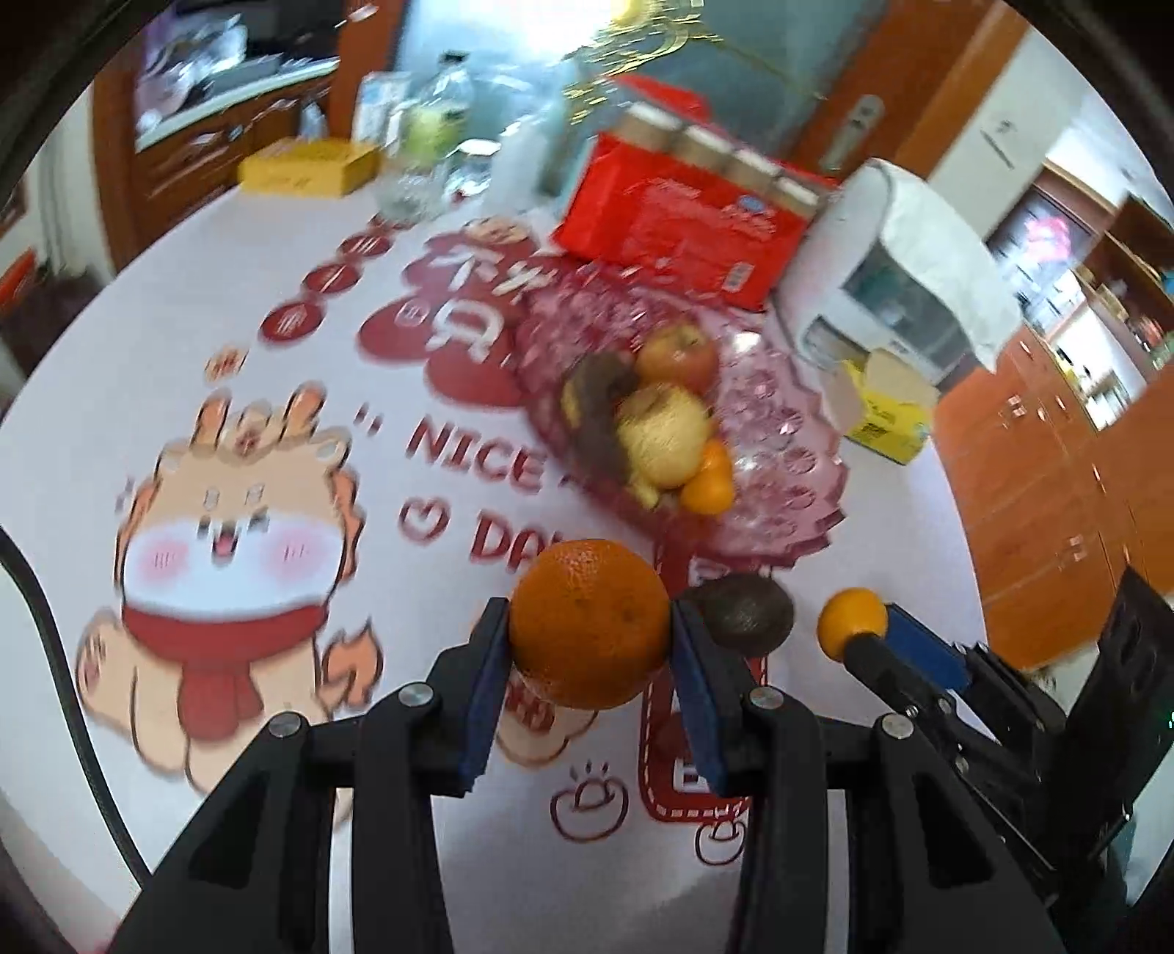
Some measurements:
### Moving your eyes upward from the bottom of the picture, which do you hit first: the large orange seen at (588, 607) or the red apple?
the large orange

### If detections are sorted by top-left-origin y in ascending order, which comes first, the dark avocado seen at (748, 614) or the red apple?
the red apple

